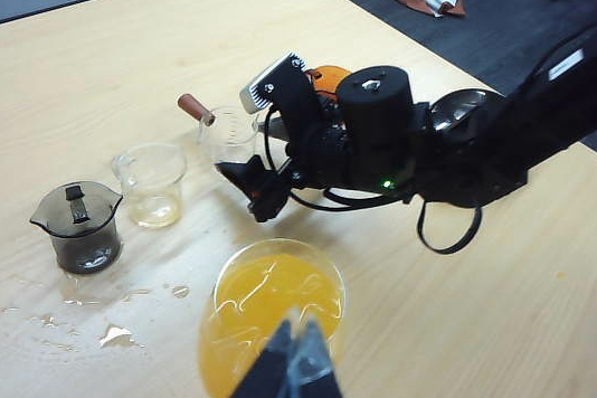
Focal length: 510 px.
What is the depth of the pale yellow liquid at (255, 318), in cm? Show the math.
Real size ≈ 7.4 cm
Endpoints: (199, 350), (328, 279)
Apparent size = √((328 − 199)² + (350 − 279)²) = 147 px
Distance from the camera = focal length × real size ÷ apparent size = 510 × 7.4 ÷ 147 = 25.7 cm
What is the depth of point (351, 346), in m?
0.444
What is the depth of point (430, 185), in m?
0.416
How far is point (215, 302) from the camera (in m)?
0.262
